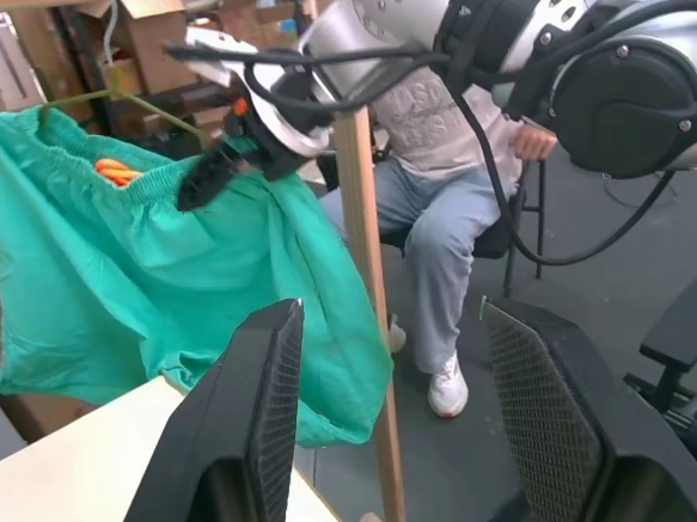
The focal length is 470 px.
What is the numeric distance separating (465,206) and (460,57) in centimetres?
75.1

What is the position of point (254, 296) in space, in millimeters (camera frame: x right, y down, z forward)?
(-85, 33, 427)

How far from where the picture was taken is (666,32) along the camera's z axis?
0.689 ft

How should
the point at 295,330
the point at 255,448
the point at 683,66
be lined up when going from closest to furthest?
the point at 255,448 → the point at 295,330 → the point at 683,66

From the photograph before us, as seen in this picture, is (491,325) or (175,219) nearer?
(491,325)

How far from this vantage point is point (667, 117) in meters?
0.210

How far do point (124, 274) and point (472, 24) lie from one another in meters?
0.354

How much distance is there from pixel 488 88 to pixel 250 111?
14.7 centimetres

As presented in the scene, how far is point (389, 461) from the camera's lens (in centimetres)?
78.8

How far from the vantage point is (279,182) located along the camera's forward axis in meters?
0.353

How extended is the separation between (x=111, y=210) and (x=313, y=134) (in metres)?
0.199

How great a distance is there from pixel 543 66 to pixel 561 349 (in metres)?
0.211

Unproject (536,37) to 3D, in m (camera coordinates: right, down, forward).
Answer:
(0.096, -0.114, 0.239)

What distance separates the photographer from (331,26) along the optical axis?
305 millimetres

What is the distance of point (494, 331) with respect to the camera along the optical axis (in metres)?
0.099

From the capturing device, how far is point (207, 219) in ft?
1.287

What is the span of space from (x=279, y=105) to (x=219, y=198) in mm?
111

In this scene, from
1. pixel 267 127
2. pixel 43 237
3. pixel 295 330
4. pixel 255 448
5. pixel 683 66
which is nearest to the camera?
pixel 255 448

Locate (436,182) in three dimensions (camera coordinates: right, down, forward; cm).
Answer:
(18.8, -16.8, 100.8)

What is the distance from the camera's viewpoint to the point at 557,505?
0.070m

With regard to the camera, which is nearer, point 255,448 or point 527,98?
point 255,448

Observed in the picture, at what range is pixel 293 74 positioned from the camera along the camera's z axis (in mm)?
304

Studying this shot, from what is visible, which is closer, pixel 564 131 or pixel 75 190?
pixel 564 131
